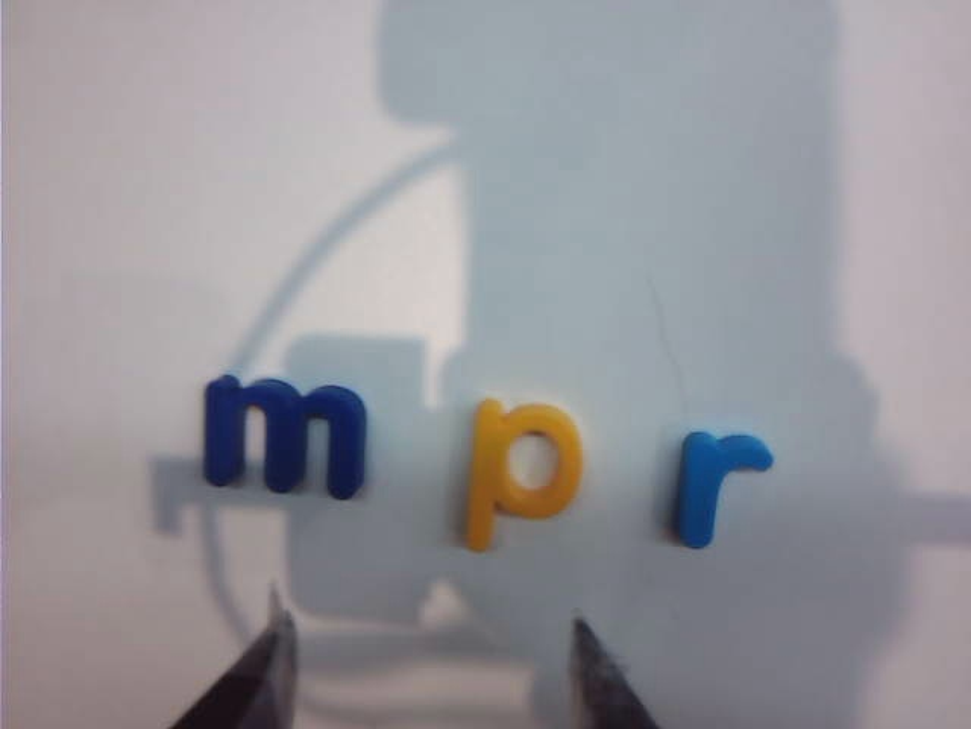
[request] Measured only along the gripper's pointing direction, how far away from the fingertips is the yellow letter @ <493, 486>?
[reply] Around 5 cm to go.
